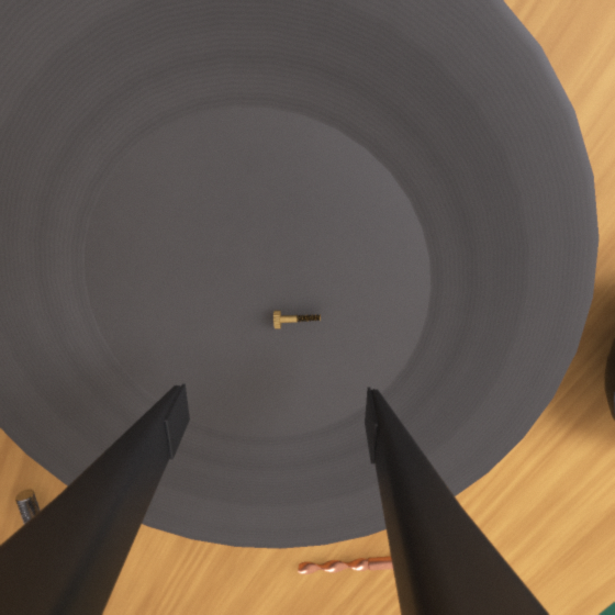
Operator: For the log: distance between the plate seen at [290, 208] and the bolt seen at [292, 319]?
a) 28 mm
b) 41 mm
Robot: b
Operator: Looking at this photo, what's the depth of the plate seen at [290, 208]?
a) 151 mm
b) 39 mm
c) 77 mm
d) 20 mm
Robot: a
Operator: What is the distance between the camera and the surface at [305, 410]?
a) 58 mm
b) 33 mm
c) 183 mm
d) 103 mm
Robot: c
Operator: Could you work out the distance between the surface at [305, 410] and the surface at [193, 49]?
a) 139 mm
b) 90 mm
Robot: a
Operator: Depth reading at the bolt seen at [292, 319]?
a) 43 mm
b) 162 mm
c) 23 mm
d) 84 mm
Robot: b
Operator: Give me the range from the camera to the surface at [149, 226].
a) 281 mm
b) 155 mm
c) 512 mm
Robot: b
